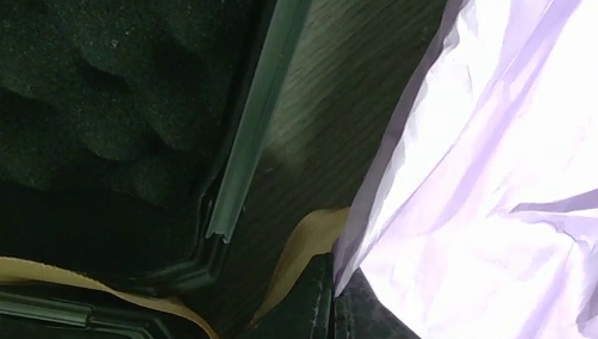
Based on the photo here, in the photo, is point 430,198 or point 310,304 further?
point 430,198

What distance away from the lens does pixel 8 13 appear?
0.099m

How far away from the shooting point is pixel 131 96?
0.360 feet

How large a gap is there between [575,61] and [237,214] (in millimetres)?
128

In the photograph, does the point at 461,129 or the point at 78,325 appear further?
the point at 461,129

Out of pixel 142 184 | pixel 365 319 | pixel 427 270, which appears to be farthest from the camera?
pixel 427 270

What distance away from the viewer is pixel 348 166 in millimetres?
181

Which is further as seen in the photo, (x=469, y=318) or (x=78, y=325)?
(x=469, y=318)

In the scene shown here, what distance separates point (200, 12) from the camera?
0.290 ft

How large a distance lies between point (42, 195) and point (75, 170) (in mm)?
11

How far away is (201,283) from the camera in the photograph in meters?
0.114

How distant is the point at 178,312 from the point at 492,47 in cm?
11.0

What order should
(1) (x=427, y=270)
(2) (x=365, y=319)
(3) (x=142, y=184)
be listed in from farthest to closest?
1. (1) (x=427, y=270)
2. (3) (x=142, y=184)
3. (2) (x=365, y=319)

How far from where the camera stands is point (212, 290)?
17.6cm

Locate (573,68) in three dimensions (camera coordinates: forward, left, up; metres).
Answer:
(0.163, -0.090, 0.033)

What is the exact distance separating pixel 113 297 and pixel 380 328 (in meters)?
0.065

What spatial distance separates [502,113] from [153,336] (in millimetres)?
120

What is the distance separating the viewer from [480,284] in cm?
17.5

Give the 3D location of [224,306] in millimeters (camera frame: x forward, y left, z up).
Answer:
(177, 25, -47)

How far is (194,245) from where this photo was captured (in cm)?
10.8

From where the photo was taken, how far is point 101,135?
11.1 centimetres

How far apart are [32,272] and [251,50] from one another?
0.212ft

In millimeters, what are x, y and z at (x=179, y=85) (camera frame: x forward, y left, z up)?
(105, 23, 16)
